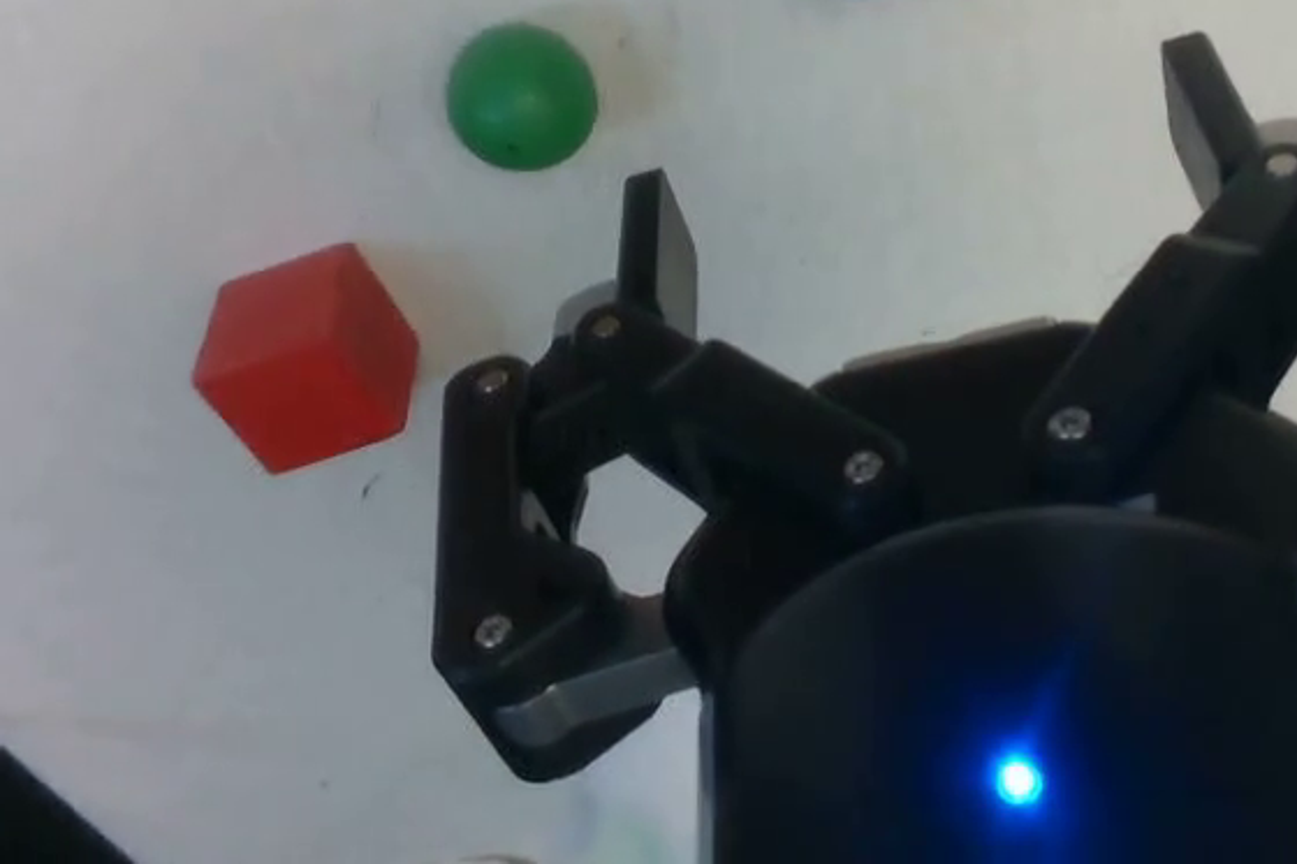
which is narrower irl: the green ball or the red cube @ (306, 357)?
green ball
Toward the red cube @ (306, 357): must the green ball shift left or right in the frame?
left
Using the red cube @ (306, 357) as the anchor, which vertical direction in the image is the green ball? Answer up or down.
up
